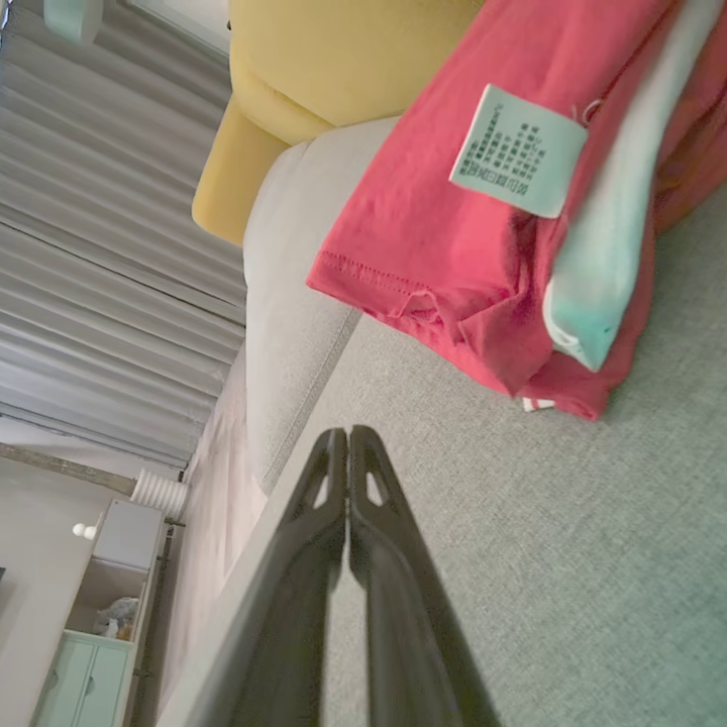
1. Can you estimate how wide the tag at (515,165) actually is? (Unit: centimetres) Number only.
3
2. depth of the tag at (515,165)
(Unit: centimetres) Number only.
14
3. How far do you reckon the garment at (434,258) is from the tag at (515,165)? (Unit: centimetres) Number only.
6
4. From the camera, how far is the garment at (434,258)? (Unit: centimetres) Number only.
19
